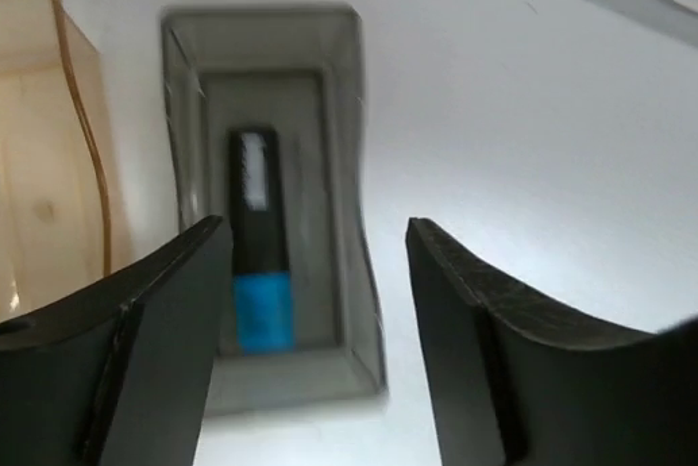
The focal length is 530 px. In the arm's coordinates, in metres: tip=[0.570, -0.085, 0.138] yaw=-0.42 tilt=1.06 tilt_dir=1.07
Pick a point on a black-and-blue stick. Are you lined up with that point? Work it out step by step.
Black-and-blue stick: pixel (259, 243)
Where the gripper would land if lowered vertically: (292, 240)
Gap right in the picture ≈ -0.016 m
Gap up in the picture ≈ -0.002 m
Picture right, in the arm's axes = (cos(yaw), sin(yaw)) = (cos(-0.42), sin(-0.42)) = (0.913, -0.408)
Picture up, in the arm's axes = (-sin(yaw), cos(yaw)) = (0.408, 0.913)
Move = gap right × picture right + gap up × picture up = -0.016 × (0.913, -0.408) + (-0.002) × (0.408, 0.913) = (-0.015, 0.005) m
Target = tip + move = (0.570, -0.085) + (-0.015, 0.005) = (0.555, -0.080) m
Distance to move = √((-0.015)² + 0.005²) = 0.016 m
Lined up (within 0.02 m)? 0.016 < 0.02, so yes
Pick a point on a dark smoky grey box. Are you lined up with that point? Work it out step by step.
Dark smoky grey box: pixel (354, 150)
Where the gripper would land if lowered vertically: (292, 240)
Gap right in the picture ≈ 0.032 m
Gap up in the picture ≈ 0.046 m
Picture right, in the arm's axes = (cos(yaw), sin(yaw)) = (cos(-0.42), sin(-0.42)) = (0.913, -0.408)
Picture up, in the arm's axes = (-sin(yaw), cos(yaw)) = (0.408, 0.913)
Move = gap right × picture right + gap up × picture up = 0.032 × (0.913, -0.408) + 0.046 × (0.408, 0.913) = (0.048, 0.029) m
Target = tip + move = (0.570, -0.085) + (0.048, 0.029) = (0.618, -0.056) m
Distance to move = √(0.048² + 0.029²) = 0.056 m
Lined up (within 0.02 m)? 0.056 ≥ 0.02, so no
